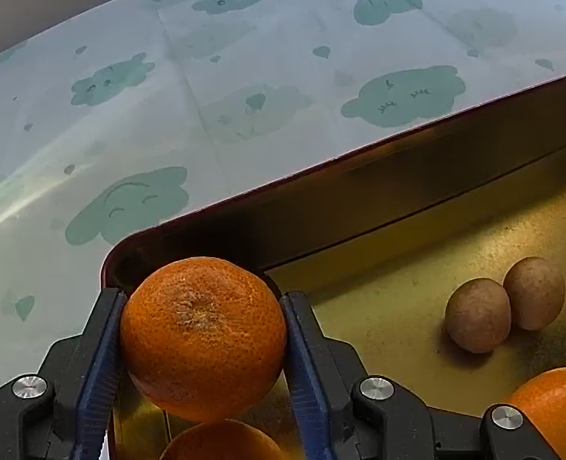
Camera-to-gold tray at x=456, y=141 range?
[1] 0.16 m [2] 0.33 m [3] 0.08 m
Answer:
1
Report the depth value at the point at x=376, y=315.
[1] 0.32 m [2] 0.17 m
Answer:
2
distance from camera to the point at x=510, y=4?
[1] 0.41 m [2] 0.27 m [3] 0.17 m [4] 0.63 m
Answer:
2
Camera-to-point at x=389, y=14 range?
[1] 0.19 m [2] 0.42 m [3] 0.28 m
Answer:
3
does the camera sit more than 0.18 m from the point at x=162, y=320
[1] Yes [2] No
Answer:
2
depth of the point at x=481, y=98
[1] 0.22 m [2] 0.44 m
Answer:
1
